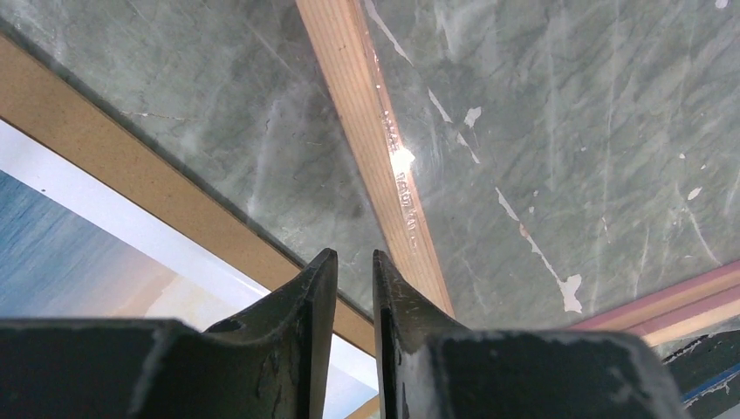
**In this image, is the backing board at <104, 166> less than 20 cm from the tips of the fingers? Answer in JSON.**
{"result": true}

